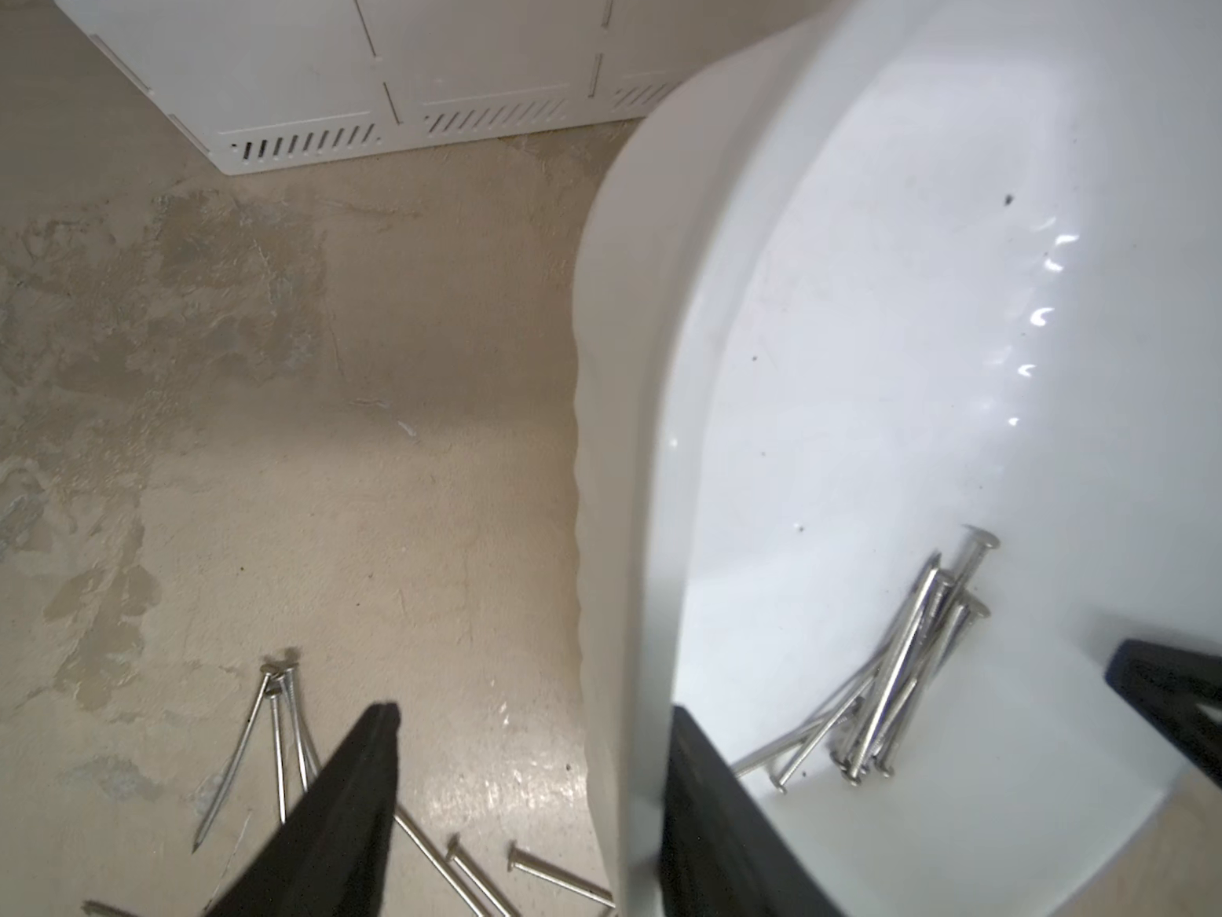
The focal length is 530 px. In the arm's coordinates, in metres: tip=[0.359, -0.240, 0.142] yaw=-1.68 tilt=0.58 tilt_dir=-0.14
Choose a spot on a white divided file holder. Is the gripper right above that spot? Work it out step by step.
White divided file holder: pixel (288, 73)
Spot straight below the gripper: (530, 598)
Error right in the image ≈ -0.085 m
Error up in the image ≈ 0.179 m
Image right, in the arm's axes = (cos(yaw), sin(yaw)) = (cos(-1.68), sin(-1.68)) = (-0.109, -0.994)
Image up, in the arm's axes = (-sin(yaw), cos(yaw)) = (0.994, -0.109)
Move = error right × image right + error up × image up = -0.085 × (-0.109, -0.994) + 0.179 × (0.994, -0.109) = (0.187, 0.065) m
New position = tip + move = (0.359, -0.240) + (0.187, 0.065) = (0.546, -0.175) m
Length of the move = √(0.187² + 0.065²) = 0.198 m
Lined up (within 0.02 m)? 0.198 ≥ 0.02, so no
